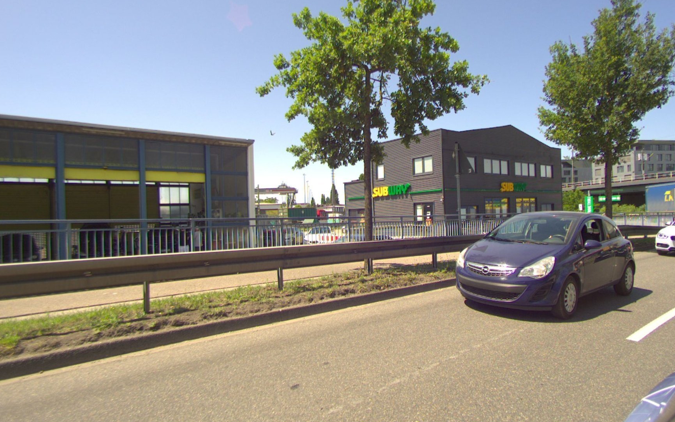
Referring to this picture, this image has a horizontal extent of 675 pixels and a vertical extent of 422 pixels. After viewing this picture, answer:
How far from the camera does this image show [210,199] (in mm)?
20319

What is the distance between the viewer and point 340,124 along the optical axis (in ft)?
30.1

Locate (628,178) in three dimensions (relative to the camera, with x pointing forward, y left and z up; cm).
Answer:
(7454, -5691, 608)

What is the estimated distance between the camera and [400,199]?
28478 millimetres

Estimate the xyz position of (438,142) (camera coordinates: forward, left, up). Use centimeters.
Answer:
(2558, -674, 439)

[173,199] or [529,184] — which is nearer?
[173,199]

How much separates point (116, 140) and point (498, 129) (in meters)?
25.4

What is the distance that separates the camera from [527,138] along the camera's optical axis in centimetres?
3184

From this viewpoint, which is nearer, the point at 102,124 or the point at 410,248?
the point at 410,248

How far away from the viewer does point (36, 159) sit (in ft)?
53.1

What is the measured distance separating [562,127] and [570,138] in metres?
0.67

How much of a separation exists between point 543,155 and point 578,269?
3242cm

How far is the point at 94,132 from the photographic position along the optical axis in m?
17.3

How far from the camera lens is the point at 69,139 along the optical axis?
660 inches

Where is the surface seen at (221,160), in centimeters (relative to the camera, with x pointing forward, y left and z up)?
(2087, 625, 263)

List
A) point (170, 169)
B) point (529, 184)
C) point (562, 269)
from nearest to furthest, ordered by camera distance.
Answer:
point (562, 269) < point (170, 169) < point (529, 184)

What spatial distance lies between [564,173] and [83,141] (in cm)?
3758

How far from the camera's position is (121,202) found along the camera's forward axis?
27.0 meters

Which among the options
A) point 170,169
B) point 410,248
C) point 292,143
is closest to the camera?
point 410,248

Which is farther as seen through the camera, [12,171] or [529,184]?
[529,184]

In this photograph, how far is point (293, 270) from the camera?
8912 millimetres

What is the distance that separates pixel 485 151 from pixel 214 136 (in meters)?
19.2

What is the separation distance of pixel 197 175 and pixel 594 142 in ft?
58.8
